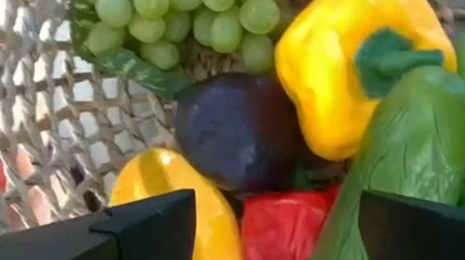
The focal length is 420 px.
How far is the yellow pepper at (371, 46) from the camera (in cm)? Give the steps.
Actual span ≈ 6.9 cm
Edges: (297, 108), (426, 1)
Apparent span = √((426 − 297)² + (108 − 1)²) = 168 px
Distance from the camera = focal length × actual span ÷ apparent span = 420 × 6.9 ÷ 168 = 17.2 cm
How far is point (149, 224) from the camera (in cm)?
7.8
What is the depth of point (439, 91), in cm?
14.2
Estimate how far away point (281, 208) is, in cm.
17.6
